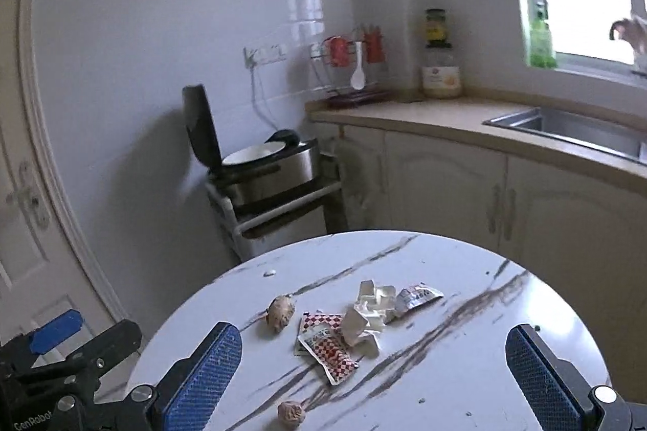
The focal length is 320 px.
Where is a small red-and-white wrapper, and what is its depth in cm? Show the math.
Position in the image: (324, 344)
Endpoints: (317, 361), (343, 341)
Apparent span = √((343 - 317)² + (361 - 341)²) = 33 px
Real span ≈ 3.7 cm
Distance from the camera = focal length · real span / apparent span = 320 · 3.7 / 33 = 35.9 cm
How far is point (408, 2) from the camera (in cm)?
108.7
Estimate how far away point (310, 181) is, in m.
1.063
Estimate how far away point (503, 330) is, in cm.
33.3
